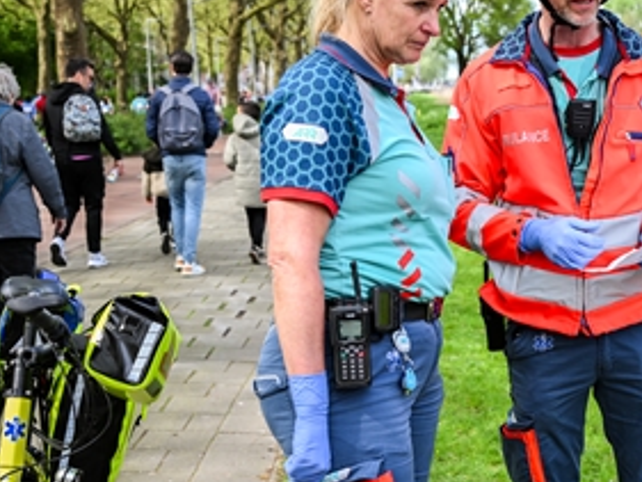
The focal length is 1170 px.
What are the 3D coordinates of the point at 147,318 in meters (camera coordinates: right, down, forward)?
(-0.46, 0.22, 3.34)

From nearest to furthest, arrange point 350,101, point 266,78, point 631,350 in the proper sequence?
point 350,101 → point 631,350 → point 266,78

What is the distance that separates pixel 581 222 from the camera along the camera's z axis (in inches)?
118

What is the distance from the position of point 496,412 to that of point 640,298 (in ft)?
11.2

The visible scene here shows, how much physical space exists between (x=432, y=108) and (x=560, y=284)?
57124 mm

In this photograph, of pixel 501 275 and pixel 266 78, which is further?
pixel 266 78

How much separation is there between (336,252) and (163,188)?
32.0 ft

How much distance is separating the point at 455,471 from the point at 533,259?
8.46 ft

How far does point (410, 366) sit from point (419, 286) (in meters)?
0.17

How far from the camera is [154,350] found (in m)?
3.29

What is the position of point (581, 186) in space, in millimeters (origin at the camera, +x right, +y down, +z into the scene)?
(689, -150, 3085)

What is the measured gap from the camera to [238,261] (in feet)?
40.7

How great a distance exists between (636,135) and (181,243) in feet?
29.1

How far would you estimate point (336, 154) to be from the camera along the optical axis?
243 cm

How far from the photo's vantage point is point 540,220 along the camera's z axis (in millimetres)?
3007

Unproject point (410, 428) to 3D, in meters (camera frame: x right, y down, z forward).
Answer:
(0.20, 0.41, 2.59)

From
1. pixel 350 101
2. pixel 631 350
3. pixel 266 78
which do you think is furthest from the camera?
pixel 266 78

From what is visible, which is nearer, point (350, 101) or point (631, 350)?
point (350, 101)

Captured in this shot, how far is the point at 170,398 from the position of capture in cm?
704

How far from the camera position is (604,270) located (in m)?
2.96

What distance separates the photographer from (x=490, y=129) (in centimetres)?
315

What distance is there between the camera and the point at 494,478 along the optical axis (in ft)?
17.2
